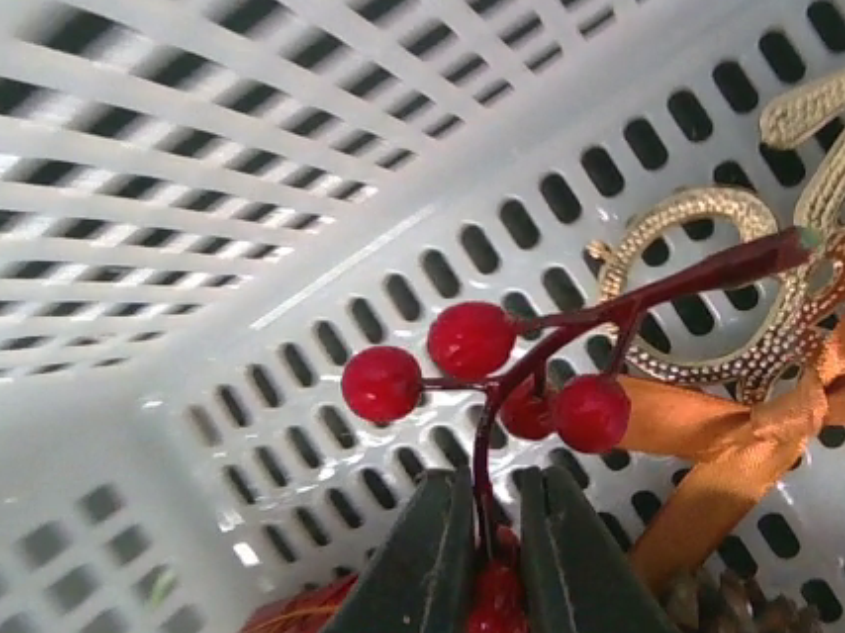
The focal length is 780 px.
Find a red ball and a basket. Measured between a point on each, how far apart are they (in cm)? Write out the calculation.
Red ball: pixel (380, 382), depth ~ 9.5 cm
Basket: pixel (258, 62), depth ~ 9.0 cm
Offset across the image ~ 4.1 cm
Depth offset = 9.5 - 9.0 = 0.5 cm
Total distance = sqrt(offset across the image**2 + depth offset**2) = sqrt(4.1**2 + 0.5**2) = 4.1 cm
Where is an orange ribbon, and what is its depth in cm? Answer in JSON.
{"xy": [743, 448], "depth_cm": 13.6}
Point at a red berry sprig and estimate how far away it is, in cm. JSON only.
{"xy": [473, 335], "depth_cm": 9.2}
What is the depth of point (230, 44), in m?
0.085
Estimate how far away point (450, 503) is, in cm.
8.1
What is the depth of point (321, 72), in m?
0.099
